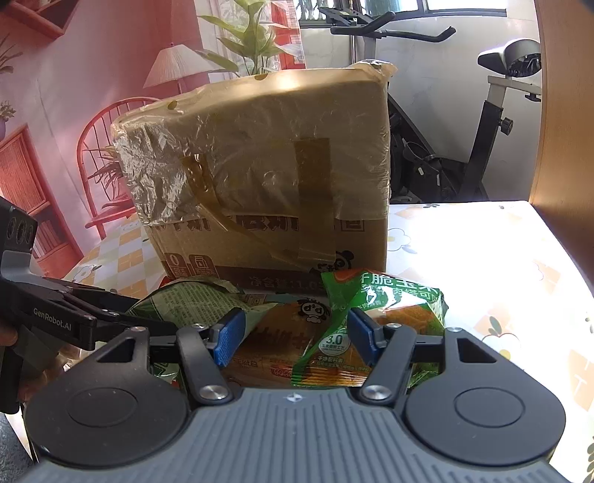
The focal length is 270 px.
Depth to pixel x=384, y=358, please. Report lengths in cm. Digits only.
7.1
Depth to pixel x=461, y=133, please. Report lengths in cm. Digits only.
97.5
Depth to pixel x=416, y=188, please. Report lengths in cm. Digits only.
85.2
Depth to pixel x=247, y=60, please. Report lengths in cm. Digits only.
80.5
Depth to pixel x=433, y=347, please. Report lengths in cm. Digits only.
8.0
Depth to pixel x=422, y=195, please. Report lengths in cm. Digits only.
88.6
